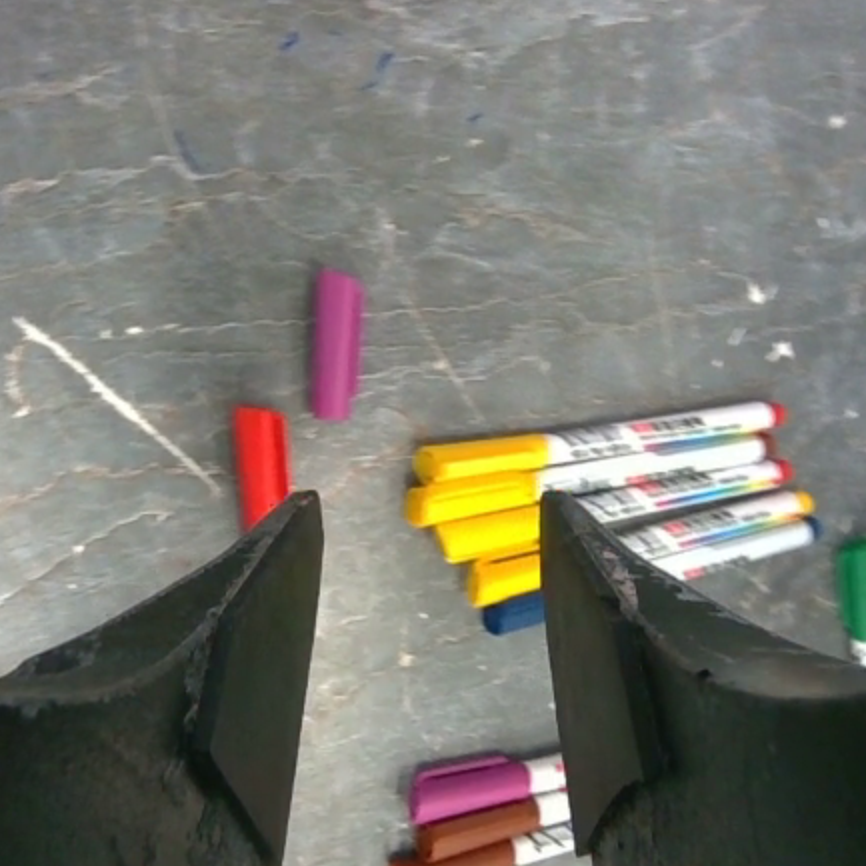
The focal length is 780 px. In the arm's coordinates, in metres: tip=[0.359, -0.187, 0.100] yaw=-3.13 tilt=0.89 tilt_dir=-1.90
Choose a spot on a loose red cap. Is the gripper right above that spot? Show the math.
Loose red cap: at (261, 465)
Spot straight below the gripper: (320, 457)
Error right in the image ≈ -0.019 m
Error up in the image ≈ 0.000 m
Image right, in the arm's axes = (cos(yaw), sin(yaw)) = (cos(-3.13), sin(-3.13)) = (-1.000, -0.012)
Image up, in the arm's axes = (-sin(yaw), cos(yaw)) = (0.012, -1.000)
Move = error right × image right + error up × image up = -0.019 × (-1.000, -0.012) + 0.000 × (0.012, -1.000) = (0.019, 0.000) m
Target = tip + move = (0.359, -0.187) + (0.019, 0.000) = (0.378, -0.187) m
Length of the move = √(0.019² + 0.000²) = 0.019 m
Lined up (within 0.02 m)? 0.019 < 0.02, so yes
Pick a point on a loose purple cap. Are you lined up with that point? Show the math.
Loose purple cap: at (335, 341)
Spot straight below the gripper: (320, 457)
Error right in the image ≈ 0.001 m
Error up in the image ≈ 0.034 m
Image right, in the arm's axes = (cos(yaw), sin(yaw)) = (cos(-3.13), sin(-3.13)) = (-1.000, -0.012)
Image up, in the arm's axes = (-sin(yaw), cos(yaw)) = (0.012, -1.000)
Move = error right × image right + error up × image up = 0.001 × (-1.000, -0.012) + 0.034 × (0.012, -1.000) = (-0.001, -0.034) m
Target = tip + move = (0.359, -0.187) + (-0.001, -0.034) = (0.358, -0.221) m
Length of the move = √((-0.001)² + (-0.034)²) = 0.034 m
Lined up (within 0.02 m)? 0.034 ≥ 0.02, so no
